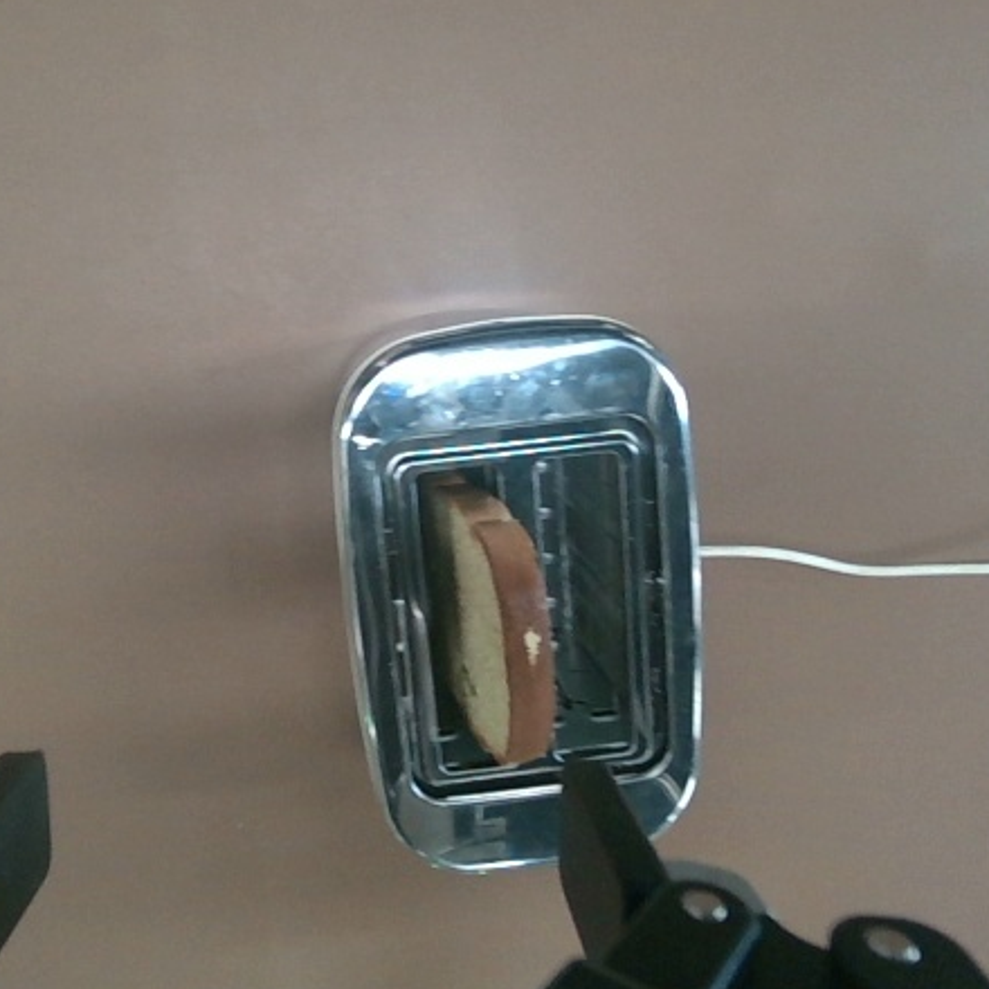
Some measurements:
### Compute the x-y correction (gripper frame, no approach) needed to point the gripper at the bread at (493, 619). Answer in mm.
right by 59, then down by 21

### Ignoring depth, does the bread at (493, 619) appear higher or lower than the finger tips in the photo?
higher

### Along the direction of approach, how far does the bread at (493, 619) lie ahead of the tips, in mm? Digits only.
169

